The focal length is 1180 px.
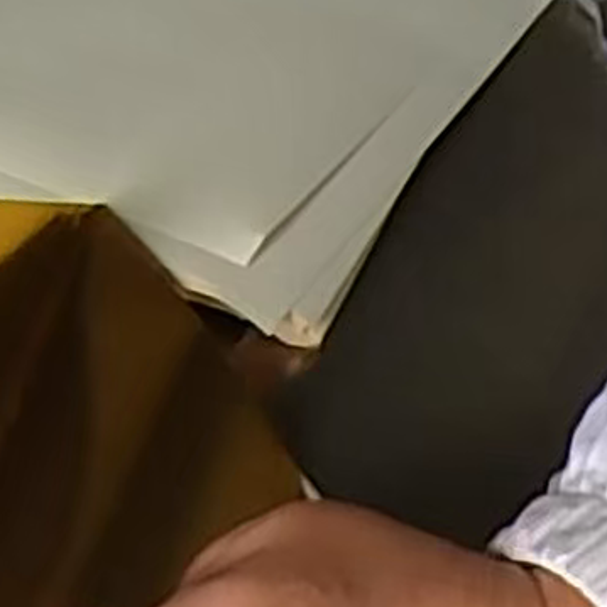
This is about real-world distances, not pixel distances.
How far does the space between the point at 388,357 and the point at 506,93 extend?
0.454 feet

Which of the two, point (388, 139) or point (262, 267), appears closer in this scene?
point (262, 267)

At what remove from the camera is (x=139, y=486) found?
0.308m

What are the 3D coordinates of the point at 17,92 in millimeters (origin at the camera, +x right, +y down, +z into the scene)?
(-91, -67, 365)

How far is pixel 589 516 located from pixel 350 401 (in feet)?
0.330

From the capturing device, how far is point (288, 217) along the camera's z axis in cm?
33.8

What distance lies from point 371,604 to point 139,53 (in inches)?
9.23

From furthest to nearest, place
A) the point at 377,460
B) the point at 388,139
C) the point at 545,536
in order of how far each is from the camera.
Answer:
the point at 388,139 > the point at 377,460 > the point at 545,536

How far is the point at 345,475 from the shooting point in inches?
11.45

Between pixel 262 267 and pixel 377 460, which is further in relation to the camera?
pixel 262 267

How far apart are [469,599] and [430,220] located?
185 mm

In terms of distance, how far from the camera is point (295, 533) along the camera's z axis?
21.1cm

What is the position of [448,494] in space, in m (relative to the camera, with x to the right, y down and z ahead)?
(0.035, 0.045, 0.289)

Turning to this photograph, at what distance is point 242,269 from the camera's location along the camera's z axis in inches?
12.72

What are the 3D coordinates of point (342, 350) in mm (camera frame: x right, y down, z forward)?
(11, 13, 326)

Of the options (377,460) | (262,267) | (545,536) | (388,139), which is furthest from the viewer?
(388,139)

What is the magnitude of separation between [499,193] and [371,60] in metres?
0.065

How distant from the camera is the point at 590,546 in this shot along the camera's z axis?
0.696ft

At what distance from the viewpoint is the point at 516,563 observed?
22.1 centimetres

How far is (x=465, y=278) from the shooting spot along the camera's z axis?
363mm

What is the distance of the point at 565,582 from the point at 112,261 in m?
0.152

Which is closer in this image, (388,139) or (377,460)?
(377,460)

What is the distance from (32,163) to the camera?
0.347 meters
